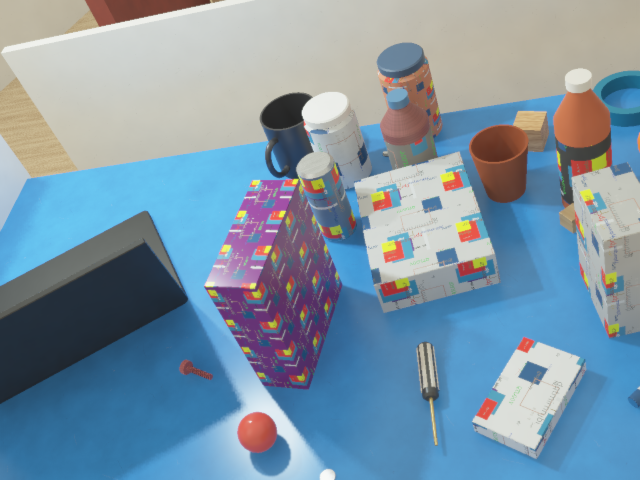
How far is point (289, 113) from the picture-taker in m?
1.317

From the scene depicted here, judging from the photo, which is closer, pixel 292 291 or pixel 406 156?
pixel 292 291

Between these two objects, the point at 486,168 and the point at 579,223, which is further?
the point at 486,168

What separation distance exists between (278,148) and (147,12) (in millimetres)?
868

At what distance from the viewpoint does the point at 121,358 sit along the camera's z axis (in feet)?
3.771

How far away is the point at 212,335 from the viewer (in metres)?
1.130

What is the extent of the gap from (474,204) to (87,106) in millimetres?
874

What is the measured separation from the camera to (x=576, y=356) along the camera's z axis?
921 millimetres

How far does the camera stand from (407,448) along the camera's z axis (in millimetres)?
927

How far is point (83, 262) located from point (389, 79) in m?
0.559

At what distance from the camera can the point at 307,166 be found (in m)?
1.107

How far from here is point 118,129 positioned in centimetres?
164.3

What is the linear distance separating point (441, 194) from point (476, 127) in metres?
0.213

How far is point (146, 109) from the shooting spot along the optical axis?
1.596 m

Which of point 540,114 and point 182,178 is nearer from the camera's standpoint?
point 540,114

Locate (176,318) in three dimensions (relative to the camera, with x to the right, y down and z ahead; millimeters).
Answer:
(-206, 113, 1172)

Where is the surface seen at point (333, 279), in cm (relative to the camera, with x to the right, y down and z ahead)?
(1.8, 5.3, 109.3)
